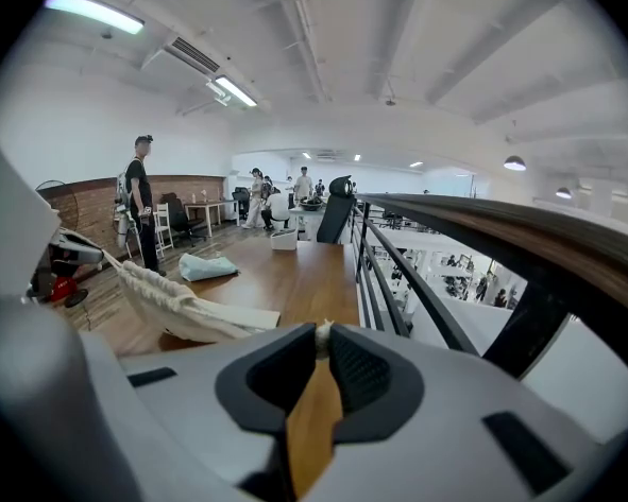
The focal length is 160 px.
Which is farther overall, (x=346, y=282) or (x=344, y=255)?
(x=344, y=255)

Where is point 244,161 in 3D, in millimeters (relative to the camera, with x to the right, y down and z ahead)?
(-2341, -2964, 4719)

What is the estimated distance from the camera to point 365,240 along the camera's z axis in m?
1.380

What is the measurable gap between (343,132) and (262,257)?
4209 millimetres

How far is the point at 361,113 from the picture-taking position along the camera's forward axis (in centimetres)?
310.8

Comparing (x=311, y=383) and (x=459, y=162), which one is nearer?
(x=311, y=383)

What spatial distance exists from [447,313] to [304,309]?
1.041ft

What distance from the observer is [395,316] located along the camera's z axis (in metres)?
0.494

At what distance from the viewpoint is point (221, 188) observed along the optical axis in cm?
414.7

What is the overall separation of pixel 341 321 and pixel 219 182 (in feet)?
16.611

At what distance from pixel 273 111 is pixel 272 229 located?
327.6 cm

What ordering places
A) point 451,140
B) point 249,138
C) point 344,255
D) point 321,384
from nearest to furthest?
1. point 321,384
2. point 344,255
3. point 451,140
4. point 249,138

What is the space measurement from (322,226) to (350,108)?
3.805 metres

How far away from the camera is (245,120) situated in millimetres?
3636

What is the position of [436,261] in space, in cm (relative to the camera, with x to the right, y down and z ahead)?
(381.1, 36.4, 424.8)

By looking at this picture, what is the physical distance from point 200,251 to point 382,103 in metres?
5.220

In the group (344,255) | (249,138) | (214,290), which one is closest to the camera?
(214,290)

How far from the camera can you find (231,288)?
43.8cm

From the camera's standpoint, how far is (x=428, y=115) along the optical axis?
105.70 inches

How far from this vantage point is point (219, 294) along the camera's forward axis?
0.407 meters

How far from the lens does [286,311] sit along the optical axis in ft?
1.207

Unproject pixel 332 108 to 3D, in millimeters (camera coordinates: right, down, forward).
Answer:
(420, -3594, 3194)

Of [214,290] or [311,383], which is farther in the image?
[214,290]
